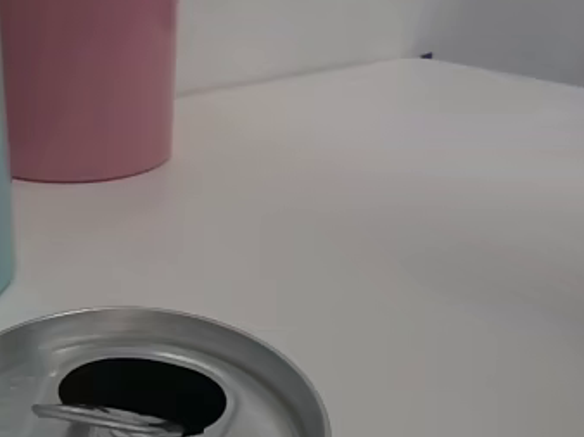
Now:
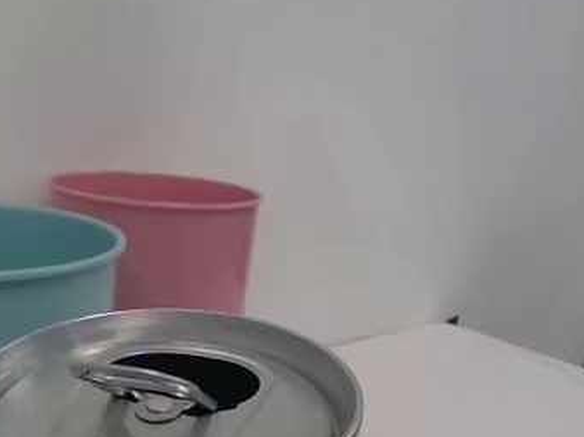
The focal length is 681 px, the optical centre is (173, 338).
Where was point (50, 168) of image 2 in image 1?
out of view
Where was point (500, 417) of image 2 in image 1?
[480, 118]
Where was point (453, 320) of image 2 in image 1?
[427, 55]
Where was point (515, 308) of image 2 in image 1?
[495, 44]
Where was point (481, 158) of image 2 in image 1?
out of view
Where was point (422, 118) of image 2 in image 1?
out of view
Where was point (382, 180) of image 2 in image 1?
out of view
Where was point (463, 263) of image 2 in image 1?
out of view
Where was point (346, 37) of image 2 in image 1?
out of view
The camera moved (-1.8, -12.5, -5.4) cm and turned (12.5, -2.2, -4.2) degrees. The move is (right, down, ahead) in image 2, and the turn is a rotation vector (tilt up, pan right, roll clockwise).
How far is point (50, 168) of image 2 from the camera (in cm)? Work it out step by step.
Match in image 1: out of view, so can't triangulate
Depth by eye ≈ 54.3 cm
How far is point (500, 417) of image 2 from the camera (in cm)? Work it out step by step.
Match in image 1: (480, 118)
Lens distortion: small
Without the rotation = (480, 118) rotated by (-12.5, 2.2, 4.2) degrees = (508, 294)
Shift in y = 294 − 417 = -123 px
Pixels from centre = 294 − 338 = -44 px
Depth = (focal length × move down − pixels from centre × move ahead) ÷ shift = (681 × (-12.5) − (-44) × (-5.4)) ÷ (-123) = (-8512.5 − 237.6) ÷ (-123) = -8750.1 ÷ (-123) = 71.1 cm
